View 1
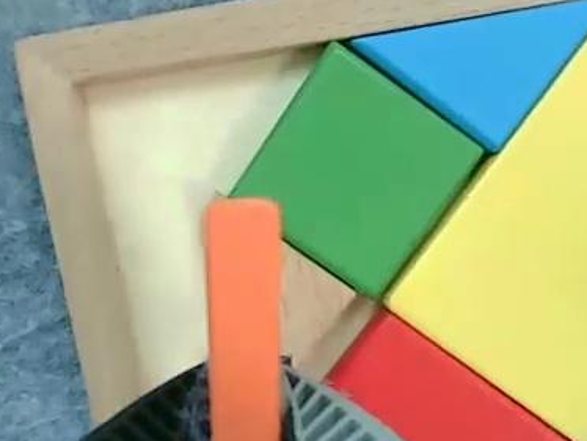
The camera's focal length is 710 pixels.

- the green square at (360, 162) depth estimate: 13.6 centimeters.
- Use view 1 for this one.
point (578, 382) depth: 14.0 centimeters.
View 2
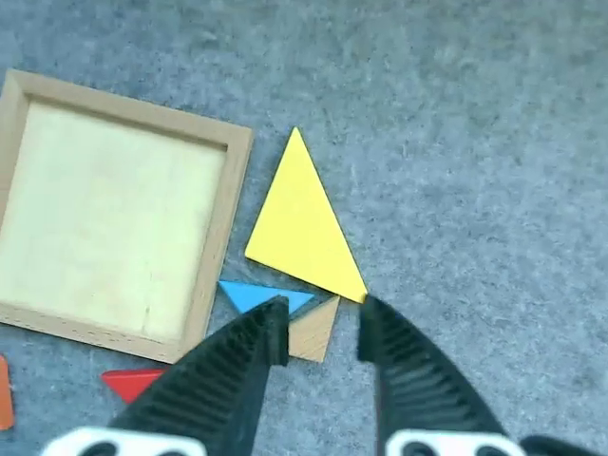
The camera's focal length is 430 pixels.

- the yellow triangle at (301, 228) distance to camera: 21.2 centimeters.
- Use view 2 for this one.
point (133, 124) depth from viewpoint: 21.4 centimeters.
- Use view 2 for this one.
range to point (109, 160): 21.5 centimeters.
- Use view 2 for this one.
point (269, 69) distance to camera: 22.1 centimeters.
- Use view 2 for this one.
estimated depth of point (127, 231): 21.5 centimeters.
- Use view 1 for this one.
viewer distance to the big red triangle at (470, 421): 14.1 centimeters.
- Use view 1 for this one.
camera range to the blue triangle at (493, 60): 13.4 centimeters.
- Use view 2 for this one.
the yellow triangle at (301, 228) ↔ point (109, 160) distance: 10.2 centimeters.
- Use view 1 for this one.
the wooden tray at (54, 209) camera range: 13.9 centimeters.
